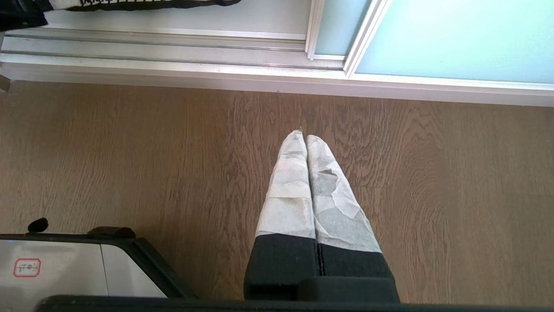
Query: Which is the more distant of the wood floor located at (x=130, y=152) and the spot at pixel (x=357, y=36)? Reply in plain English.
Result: Farther: the wood floor located at (x=130, y=152)
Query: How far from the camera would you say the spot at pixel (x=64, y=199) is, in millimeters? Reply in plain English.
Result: It's about 623 millimeters away.
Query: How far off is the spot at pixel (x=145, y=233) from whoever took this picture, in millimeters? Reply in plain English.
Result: About 615 millimeters.
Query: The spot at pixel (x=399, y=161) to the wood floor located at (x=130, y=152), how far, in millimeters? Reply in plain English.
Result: Straight line: 626 millimeters.
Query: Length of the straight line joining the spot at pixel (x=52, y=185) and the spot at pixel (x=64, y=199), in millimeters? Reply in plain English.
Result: Somewhere around 45 millimeters.
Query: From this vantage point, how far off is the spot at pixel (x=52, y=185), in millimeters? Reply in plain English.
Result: Roughly 628 millimeters.
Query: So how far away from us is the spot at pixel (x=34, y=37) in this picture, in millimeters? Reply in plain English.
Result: Somewhere near 621 millimeters.
